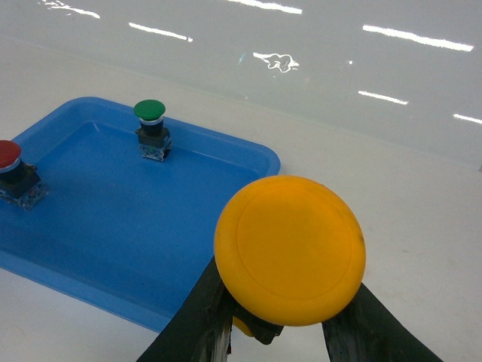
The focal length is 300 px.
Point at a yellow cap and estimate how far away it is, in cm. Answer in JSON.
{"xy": [290, 245], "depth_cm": 7.1}
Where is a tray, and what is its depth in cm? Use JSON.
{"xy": [117, 237], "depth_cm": 32.9}
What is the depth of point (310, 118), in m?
0.531
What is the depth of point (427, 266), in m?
0.351
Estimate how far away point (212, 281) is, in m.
0.074
